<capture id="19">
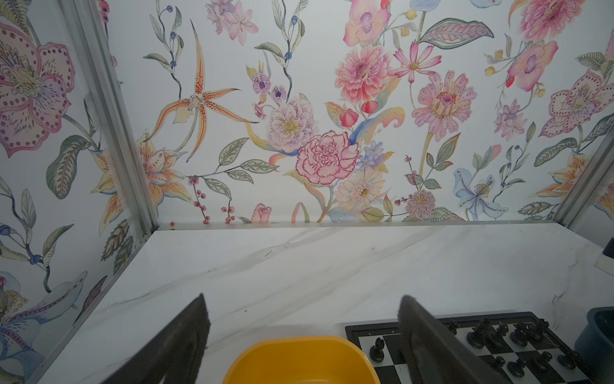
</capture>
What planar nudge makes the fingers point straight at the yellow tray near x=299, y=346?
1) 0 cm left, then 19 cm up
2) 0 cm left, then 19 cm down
2) 0 cm left, then 19 cm down
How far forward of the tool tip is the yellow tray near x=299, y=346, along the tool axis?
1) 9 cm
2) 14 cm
1) 9 cm
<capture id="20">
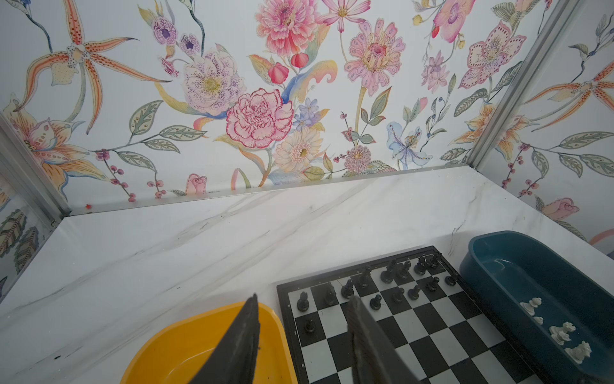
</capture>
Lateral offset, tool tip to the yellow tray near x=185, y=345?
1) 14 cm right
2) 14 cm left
2) 14 cm left
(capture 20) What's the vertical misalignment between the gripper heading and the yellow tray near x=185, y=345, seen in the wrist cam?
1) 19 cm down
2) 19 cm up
1) 19 cm down
